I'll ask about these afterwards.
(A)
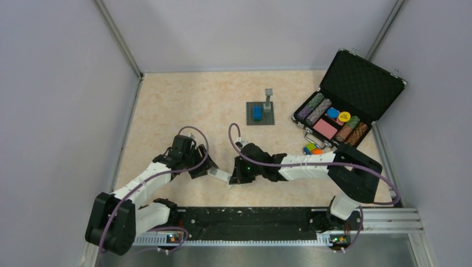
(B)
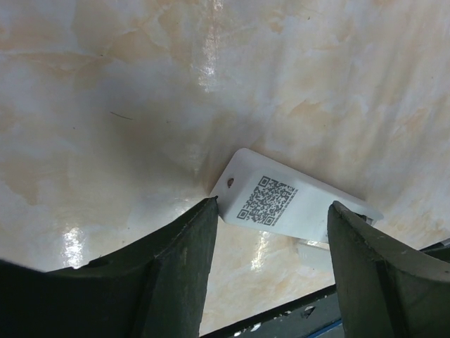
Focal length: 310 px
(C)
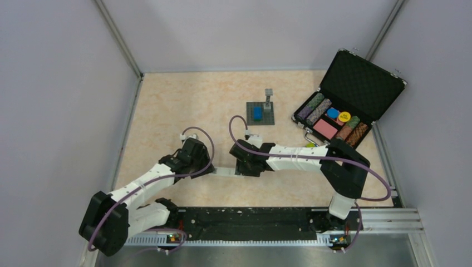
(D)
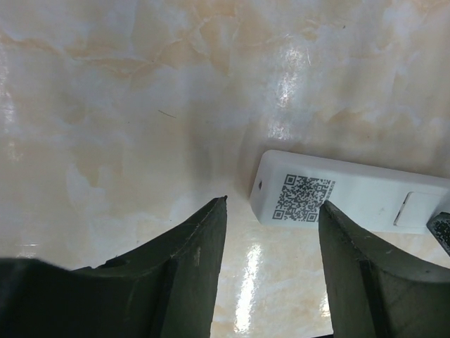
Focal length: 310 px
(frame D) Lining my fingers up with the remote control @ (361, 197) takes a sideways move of 5 centimeters right.
